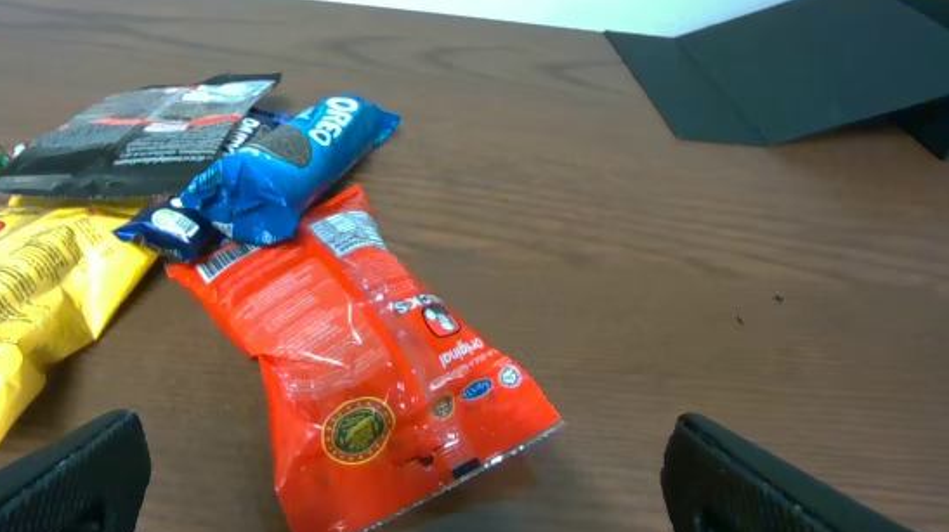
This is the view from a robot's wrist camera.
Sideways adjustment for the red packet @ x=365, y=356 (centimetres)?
Left: 1.4cm
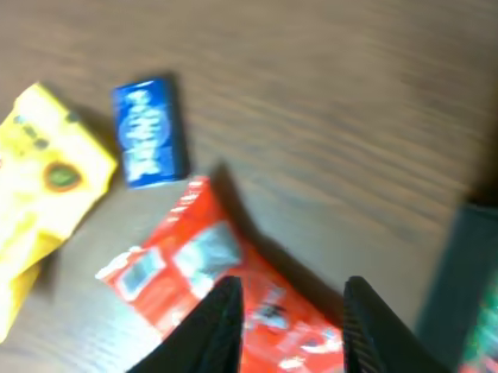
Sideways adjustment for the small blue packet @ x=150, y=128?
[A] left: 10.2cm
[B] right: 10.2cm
A
